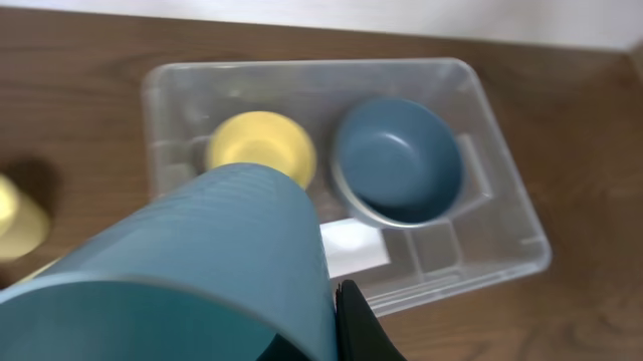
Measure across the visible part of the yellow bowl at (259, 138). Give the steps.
True size ≈ 12.3 cm
Opposite edges: (213, 135), (316, 156)
Size in pixels = √((316 − 213)² + (156 − 135)²) = 105 px
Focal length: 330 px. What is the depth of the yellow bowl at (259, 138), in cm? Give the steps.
Distance from the camera = focal length × true size / size in pixels = 330 × 12.3 / 105 = 38.7 cm
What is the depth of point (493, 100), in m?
0.604
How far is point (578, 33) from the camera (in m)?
0.686
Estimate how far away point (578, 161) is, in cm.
60.3
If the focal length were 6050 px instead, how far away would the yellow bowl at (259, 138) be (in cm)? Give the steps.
Distance from the camera = focal length × true size / size in pixels = 6050 × 12.3 / 105 = 708.7 cm
